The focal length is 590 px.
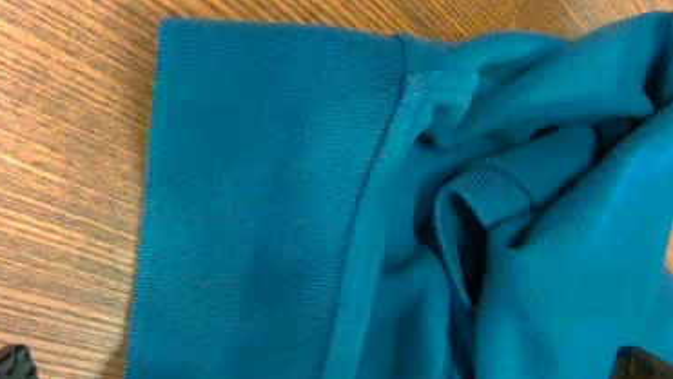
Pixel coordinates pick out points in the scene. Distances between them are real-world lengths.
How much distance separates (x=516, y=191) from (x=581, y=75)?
0.045 m

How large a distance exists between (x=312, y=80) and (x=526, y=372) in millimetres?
133

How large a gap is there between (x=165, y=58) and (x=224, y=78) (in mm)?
17

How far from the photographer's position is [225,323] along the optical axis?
0.184m

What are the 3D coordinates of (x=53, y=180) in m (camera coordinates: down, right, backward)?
(-0.003, -0.078, -0.161)

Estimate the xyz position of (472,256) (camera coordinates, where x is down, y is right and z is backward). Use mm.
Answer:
(24, 49, -213)

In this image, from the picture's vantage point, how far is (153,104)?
165mm

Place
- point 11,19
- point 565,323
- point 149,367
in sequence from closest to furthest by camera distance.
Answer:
1. point 11,19
2. point 149,367
3. point 565,323

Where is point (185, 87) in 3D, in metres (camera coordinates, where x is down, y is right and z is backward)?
(-0.029, -0.042, -0.164)

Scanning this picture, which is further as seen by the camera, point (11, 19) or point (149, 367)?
point (149, 367)

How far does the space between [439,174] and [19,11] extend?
0.143 meters

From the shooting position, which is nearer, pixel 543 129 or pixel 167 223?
pixel 167 223

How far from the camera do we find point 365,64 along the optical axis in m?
0.166

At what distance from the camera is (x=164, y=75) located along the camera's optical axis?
16.2 centimetres

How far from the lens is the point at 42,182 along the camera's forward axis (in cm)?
16.0

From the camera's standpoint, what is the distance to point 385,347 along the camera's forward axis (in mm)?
212

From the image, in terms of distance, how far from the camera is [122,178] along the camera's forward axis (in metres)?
0.172

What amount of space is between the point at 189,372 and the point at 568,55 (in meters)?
0.162

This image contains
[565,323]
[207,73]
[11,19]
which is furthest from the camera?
[565,323]

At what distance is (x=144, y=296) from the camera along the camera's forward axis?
18.0 centimetres

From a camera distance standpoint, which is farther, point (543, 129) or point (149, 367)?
point (543, 129)

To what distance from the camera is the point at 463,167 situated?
21.6cm

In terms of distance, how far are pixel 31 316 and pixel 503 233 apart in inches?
5.88
